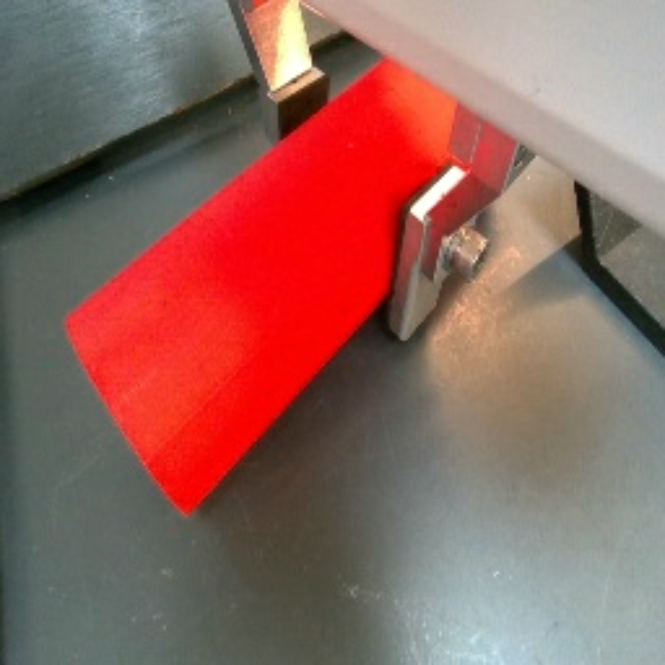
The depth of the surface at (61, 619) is 10.9 cm.
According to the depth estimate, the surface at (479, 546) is 11.2 cm from the camera.
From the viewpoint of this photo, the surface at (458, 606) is 10.6 cm away.
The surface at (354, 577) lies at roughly 11.0 cm from the camera.
